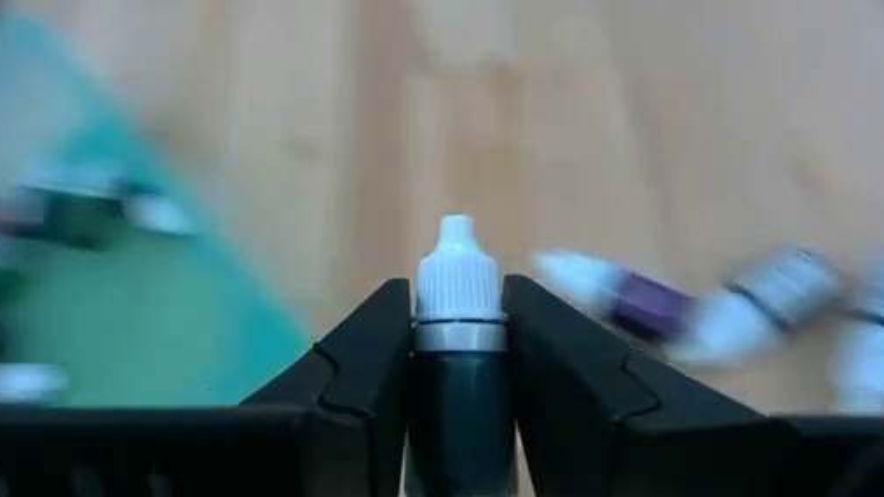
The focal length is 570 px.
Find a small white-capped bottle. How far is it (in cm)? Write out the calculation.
Position in the image: (741, 321)
Edge pixels: (732, 283), (773, 345)
Size in pixels = √((773 − 732)² + (345 − 283)²) = 74 px
True size ≈ 2.0 cm
Depth = focal length × true size / size in pixels = 570 × 2.0 / 74 = 15.4 cm
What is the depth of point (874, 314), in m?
0.151
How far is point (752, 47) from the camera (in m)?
0.213
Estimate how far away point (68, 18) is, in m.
0.389
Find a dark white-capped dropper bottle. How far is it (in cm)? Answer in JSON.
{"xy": [459, 393], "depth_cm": 8.8}
